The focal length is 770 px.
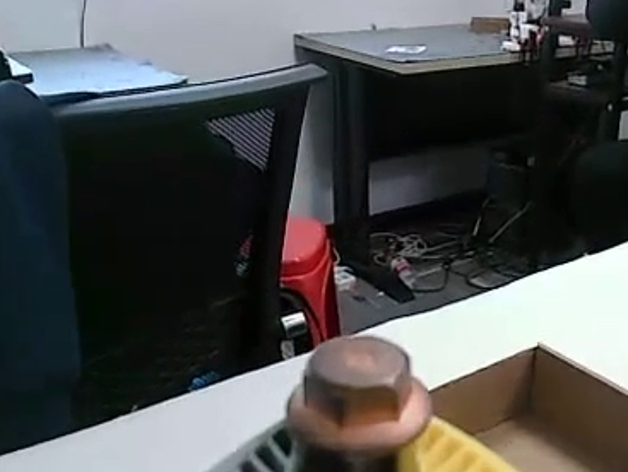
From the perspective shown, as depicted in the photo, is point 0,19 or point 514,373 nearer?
point 514,373

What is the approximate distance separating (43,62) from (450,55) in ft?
3.306

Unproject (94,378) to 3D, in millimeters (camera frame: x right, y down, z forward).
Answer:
(-204, 135, 752)

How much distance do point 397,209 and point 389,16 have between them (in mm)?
635

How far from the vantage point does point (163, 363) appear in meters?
0.816

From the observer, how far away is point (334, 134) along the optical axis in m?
2.390

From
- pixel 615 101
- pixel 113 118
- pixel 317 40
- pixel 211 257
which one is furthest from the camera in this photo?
pixel 317 40

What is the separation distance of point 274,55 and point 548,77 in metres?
0.796

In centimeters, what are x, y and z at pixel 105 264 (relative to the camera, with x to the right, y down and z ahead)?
(-17.3, 2.4, 67.0)

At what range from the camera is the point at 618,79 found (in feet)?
6.307

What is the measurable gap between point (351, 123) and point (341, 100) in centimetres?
7.9

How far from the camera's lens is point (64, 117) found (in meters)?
0.553

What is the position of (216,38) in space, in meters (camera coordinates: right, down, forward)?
(-0.266, -0.547, 2.212)

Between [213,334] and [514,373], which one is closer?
[514,373]

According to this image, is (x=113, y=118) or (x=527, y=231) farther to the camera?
(x=527, y=231)

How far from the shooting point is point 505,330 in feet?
1.970

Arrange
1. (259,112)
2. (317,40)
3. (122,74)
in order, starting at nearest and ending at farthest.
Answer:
(259,112) < (122,74) < (317,40)

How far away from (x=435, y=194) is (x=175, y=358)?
1.990 metres

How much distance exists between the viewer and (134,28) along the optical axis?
2097mm

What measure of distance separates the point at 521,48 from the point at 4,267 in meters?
1.952

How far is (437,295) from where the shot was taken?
7.568ft

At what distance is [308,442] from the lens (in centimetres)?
11.2

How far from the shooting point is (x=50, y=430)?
55.0 centimetres
